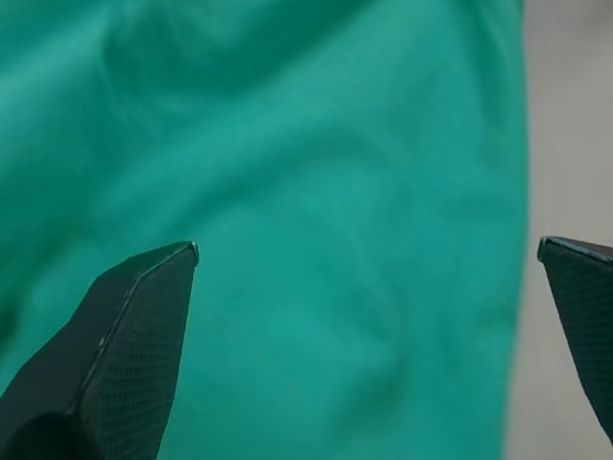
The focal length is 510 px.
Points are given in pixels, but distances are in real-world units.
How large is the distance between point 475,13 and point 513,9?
22 mm

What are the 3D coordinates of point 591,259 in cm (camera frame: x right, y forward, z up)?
(4.8, 8.3, -0.5)

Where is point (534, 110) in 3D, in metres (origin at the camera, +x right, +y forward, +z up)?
(0.091, 0.198, 0.048)

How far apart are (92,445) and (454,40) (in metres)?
0.203

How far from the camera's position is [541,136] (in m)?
0.191

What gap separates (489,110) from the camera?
196mm

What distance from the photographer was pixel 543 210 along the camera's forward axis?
17.3 centimetres

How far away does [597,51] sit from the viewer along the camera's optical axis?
21.9 centimetres

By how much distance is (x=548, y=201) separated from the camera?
0.175 m

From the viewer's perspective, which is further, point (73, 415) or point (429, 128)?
point (429, 128)

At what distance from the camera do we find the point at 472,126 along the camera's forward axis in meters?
0.193

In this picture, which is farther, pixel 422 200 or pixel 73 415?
pixel 422 200

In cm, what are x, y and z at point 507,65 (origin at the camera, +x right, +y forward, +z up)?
(8.4, 20.6, 6.9)

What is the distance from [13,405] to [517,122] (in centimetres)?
18.8

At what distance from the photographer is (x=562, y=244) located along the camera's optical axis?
3.63 inches

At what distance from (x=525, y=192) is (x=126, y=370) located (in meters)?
0.154

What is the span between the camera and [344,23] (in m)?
0.207

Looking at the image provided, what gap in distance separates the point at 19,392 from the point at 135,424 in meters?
0.016

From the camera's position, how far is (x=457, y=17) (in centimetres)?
21.4
